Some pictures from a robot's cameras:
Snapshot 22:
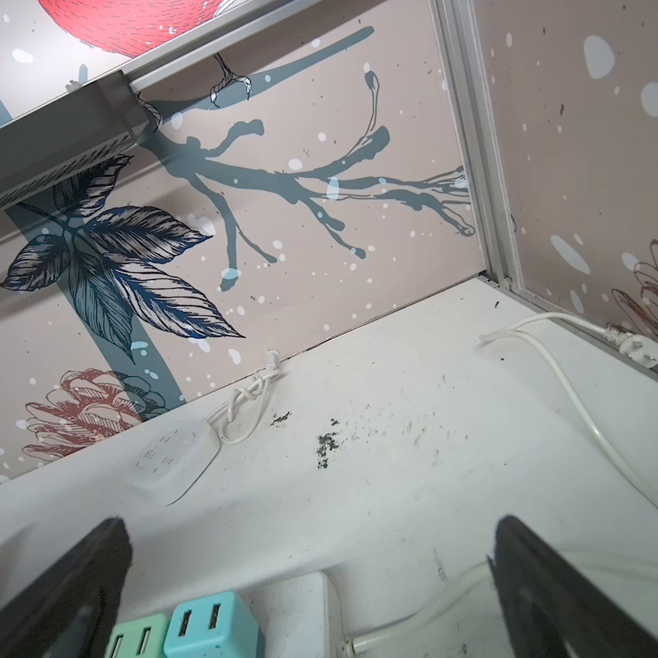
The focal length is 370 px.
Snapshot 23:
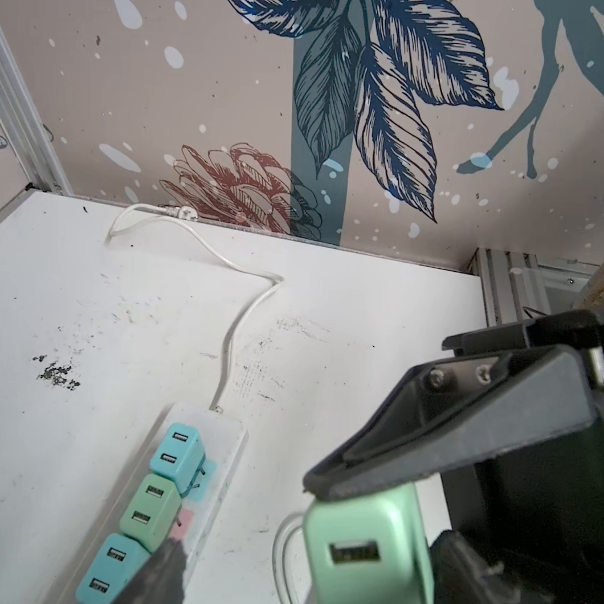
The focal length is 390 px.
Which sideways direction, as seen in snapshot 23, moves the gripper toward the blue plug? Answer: Left.
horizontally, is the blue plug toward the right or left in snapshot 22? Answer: Left.
